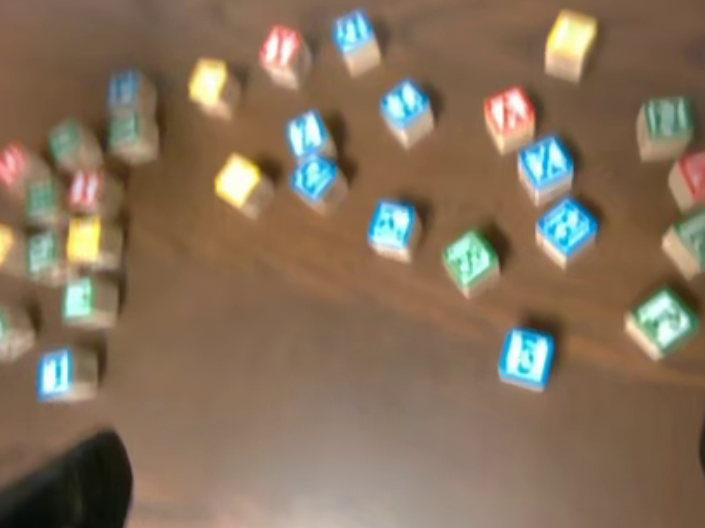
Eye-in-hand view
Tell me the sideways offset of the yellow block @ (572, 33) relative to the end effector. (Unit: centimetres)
13.1 centimetres to the right.
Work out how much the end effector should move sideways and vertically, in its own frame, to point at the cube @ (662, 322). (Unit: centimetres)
16.6 centimetres to the right and 11.7 centimetres down.
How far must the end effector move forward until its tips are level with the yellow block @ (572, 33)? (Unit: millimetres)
386 millimetres.
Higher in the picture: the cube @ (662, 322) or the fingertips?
The cube @ (662, 322).
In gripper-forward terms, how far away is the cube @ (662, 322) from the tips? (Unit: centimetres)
23.2 centimetres.
